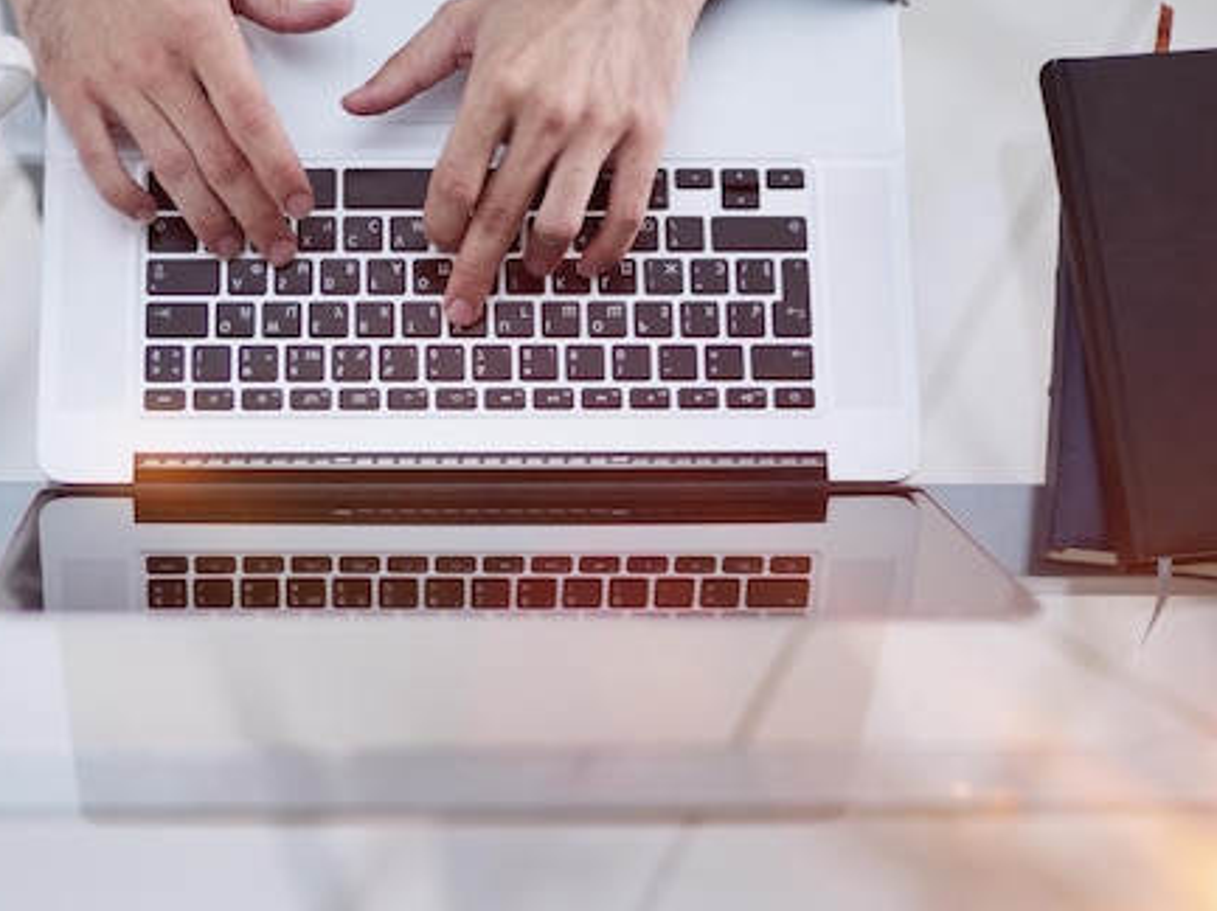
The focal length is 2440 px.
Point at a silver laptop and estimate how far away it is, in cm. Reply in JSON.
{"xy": [563, 352], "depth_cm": 98.3}
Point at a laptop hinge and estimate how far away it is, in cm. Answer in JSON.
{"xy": [490, 487], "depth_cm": 98.4}
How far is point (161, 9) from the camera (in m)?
1.01
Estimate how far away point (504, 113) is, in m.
0.99
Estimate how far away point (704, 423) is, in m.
0.98
